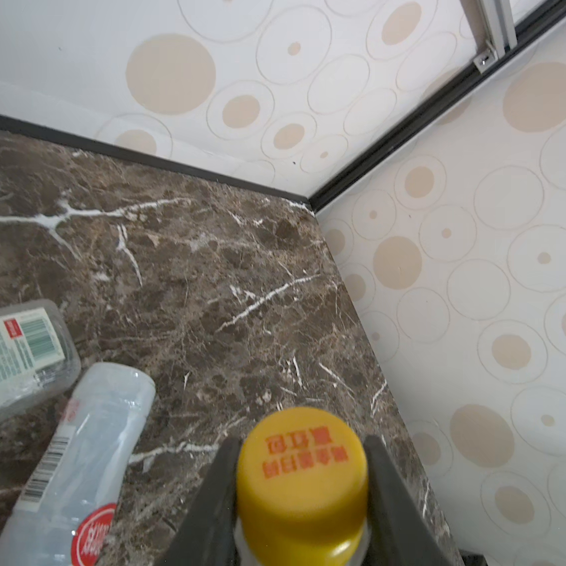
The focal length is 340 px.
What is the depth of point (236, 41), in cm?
39.8
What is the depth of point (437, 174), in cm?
65.4
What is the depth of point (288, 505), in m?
0.07
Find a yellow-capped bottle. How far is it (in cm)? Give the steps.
Location: (301, 467)
Opposite edges: (236, 486), (367, 486)
Apparent size = 367 - 236 = 131 px
Physical size ≈ 2.8 cm
Depth = focal length * physical size / apparent size = 340 * 2.8 / 131 = 7.3 cm
